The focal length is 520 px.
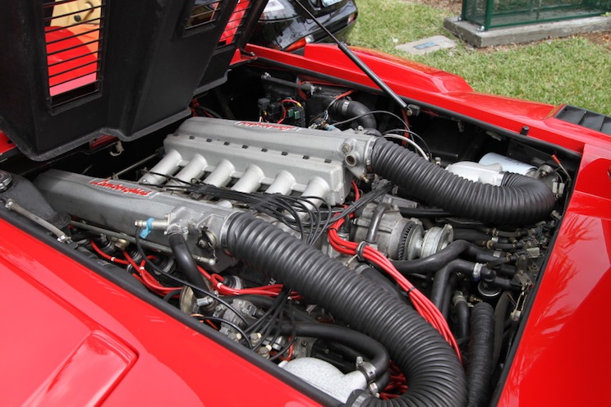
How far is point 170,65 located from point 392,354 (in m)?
1.22

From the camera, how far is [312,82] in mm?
2666

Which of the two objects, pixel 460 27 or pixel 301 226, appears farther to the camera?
pixel 460 27

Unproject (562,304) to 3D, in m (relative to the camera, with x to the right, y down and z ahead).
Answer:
(0.66, 0.26, 1.33)

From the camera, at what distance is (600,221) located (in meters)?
1.61

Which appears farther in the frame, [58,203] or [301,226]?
[58,203]

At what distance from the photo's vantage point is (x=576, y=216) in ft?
5.40

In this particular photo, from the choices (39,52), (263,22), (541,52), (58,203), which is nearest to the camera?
(39,52)

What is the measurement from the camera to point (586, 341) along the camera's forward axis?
1235 mm

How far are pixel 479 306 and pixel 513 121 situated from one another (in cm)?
89

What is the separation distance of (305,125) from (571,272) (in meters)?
1.59

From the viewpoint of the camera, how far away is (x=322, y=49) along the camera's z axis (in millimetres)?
2732

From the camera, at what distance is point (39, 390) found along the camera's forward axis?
40.1 inches

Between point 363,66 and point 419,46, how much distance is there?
163 inches

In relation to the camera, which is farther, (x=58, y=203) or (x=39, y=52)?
(x=58, y=203)

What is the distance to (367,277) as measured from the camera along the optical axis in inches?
65.6

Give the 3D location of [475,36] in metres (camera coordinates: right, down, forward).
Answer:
(1.98, -1.95, 6.07)

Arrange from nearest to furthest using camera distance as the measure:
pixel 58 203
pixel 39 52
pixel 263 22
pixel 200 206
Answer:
pixel 39 52 → pixel 200 206 → pixel 58 203 → pixel 263 22

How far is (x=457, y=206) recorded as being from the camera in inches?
70.1

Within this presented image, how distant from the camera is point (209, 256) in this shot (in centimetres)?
165

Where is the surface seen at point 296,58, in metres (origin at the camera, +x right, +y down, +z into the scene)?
(-0.04, -0.74, 2.66)

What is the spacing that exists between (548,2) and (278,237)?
5.97 m

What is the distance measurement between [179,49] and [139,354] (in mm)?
1112
